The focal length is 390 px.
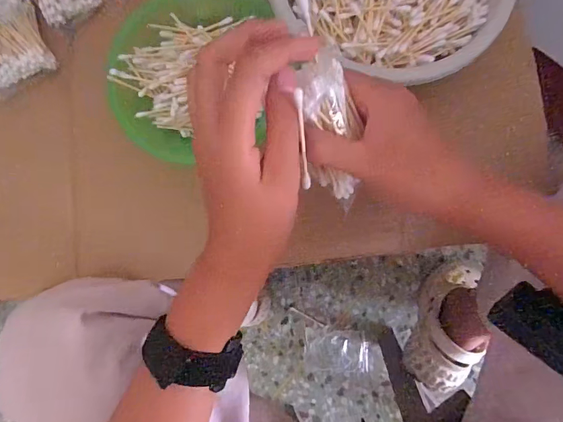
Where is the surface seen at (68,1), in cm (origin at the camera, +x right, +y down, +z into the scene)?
(-20.5, -20.2, 37.8)

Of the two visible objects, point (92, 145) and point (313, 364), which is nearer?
point (92, 145)

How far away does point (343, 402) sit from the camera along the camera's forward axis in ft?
2.44

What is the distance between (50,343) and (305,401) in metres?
0.58

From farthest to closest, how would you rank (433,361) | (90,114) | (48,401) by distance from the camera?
(433,361) > (90,114) > (48,401)

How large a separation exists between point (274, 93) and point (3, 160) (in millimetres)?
323

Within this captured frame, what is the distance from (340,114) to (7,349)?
28.2 cm

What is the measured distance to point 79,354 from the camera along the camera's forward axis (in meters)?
0.27

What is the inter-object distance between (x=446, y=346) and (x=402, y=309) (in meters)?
0.17

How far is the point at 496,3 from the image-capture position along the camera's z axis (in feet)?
1.02

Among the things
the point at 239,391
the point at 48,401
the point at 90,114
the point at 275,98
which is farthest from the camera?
the point at 90,114

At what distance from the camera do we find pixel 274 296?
30.90 inches

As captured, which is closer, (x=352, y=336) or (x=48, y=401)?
(x=48, y=401)

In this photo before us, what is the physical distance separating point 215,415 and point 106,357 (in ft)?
0.33

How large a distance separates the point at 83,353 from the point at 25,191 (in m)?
0.21

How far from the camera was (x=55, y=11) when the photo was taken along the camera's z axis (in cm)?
37.7

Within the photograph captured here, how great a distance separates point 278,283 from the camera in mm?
785

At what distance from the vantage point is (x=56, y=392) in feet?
0.91

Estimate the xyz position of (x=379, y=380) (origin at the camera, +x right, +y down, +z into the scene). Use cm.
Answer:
(18.4, 32.0, 74.2)

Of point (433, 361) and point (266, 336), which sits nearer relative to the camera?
point (433, 361)

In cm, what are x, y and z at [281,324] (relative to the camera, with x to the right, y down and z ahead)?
(0.0, 22.3, 77.4)

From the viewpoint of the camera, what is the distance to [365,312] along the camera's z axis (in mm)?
762

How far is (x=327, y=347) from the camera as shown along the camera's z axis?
0.75 meters
